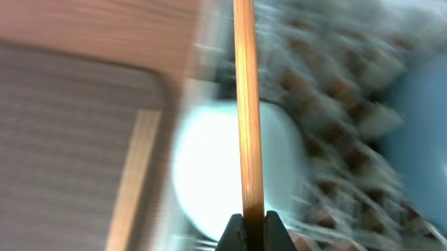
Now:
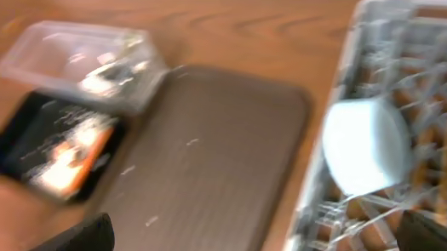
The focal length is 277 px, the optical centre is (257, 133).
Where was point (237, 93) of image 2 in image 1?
[63, 85]
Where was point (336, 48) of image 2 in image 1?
[207, 15]
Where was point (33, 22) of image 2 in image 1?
out of view
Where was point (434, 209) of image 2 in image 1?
[334, 225]
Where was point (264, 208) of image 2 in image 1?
out of view
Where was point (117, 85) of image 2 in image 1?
out of view
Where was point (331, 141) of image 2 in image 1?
[195, 184]
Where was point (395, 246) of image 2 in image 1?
on the gripper
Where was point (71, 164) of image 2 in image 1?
out of view
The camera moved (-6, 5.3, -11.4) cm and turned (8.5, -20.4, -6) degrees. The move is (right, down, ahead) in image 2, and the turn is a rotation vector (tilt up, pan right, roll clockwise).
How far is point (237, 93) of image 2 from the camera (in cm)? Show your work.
In image 1: (63, 85)
Lens distortion: small
Corrected for the turn = (63, 85) rotated by (-8.5, 20.4, 6) degrees = (189, 119)
Disparity in x = 189 − 237 = -48 px
Pixels from centre = 189 − 257 = -68 px
Depth = (focal length × move right − pixels from centre × move ahead) ÷ disparity = (277 × (-6) − (-68) × (-11.4)) ÷ (-48) = (-1662 − 775.2) ÷ (-48) = -2437.2 ÷ (-48) = 50.8 cm
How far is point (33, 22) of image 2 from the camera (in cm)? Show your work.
In image 1: out of view, so can't triangulate
Depth by eye ≈ 78.9 cm
